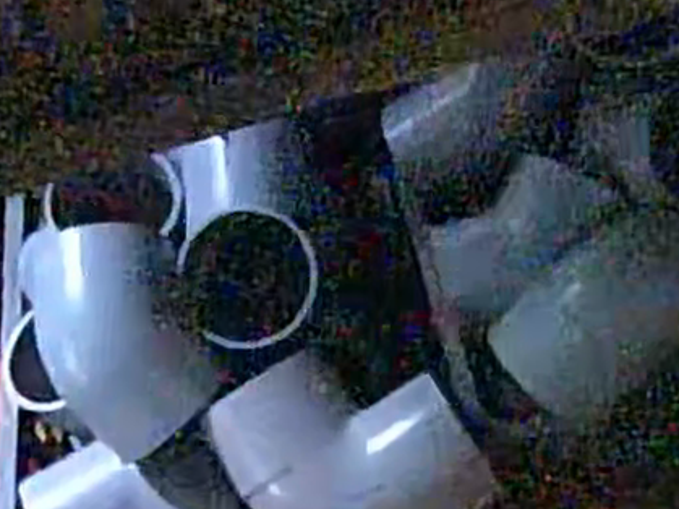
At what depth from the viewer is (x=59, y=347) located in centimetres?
80.7

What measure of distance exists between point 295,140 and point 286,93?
0.036m

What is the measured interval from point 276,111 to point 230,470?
270 millimetres

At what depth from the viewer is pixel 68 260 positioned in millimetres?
804

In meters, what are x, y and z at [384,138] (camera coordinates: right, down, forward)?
(0.035, -0.088, 0.897)

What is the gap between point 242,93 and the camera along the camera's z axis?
884 mm

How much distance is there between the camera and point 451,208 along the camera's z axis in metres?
0.889

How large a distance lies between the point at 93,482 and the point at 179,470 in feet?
0.204

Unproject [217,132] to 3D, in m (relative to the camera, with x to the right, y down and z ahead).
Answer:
(-0.090, -0.091, 0.882)

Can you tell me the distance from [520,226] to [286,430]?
8.70 inches

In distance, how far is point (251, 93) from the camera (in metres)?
0.882

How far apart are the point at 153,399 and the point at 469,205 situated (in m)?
0.270

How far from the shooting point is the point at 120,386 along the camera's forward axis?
2.700ft

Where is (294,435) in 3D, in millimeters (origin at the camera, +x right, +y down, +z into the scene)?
(-29, 115, 756)

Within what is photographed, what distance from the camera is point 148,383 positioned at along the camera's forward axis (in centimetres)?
83.2

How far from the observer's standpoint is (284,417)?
759 millimetres

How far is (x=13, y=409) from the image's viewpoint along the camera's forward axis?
34.86 inches

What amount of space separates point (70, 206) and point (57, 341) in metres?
0.117
